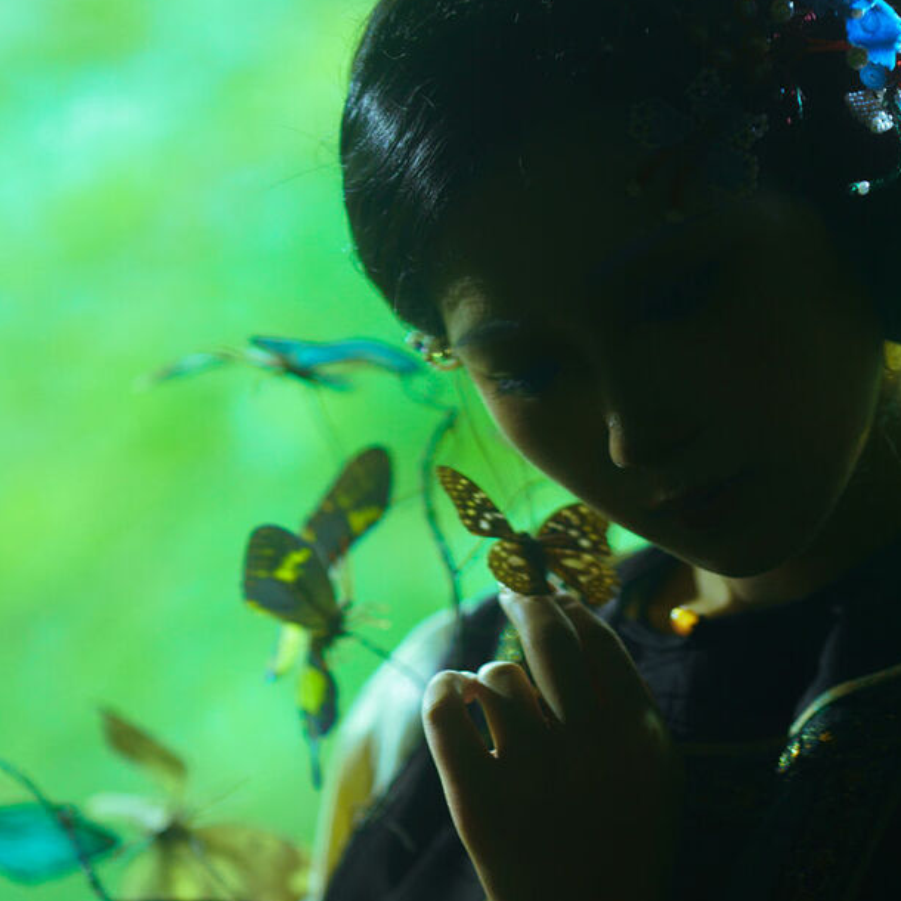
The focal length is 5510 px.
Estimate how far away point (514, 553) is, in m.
1.877
